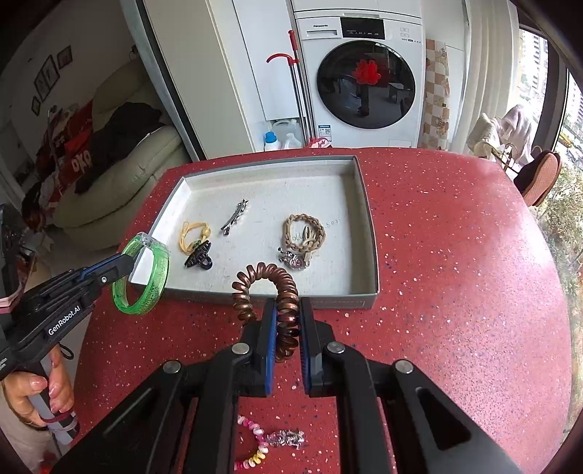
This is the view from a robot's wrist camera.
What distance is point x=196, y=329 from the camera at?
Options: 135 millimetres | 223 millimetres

223 millimetres

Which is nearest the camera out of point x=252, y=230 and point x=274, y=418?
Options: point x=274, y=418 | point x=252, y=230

point x=274, y=418

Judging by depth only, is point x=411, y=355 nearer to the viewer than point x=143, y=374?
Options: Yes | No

Yes

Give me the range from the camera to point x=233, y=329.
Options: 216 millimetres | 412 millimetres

216 millimetres

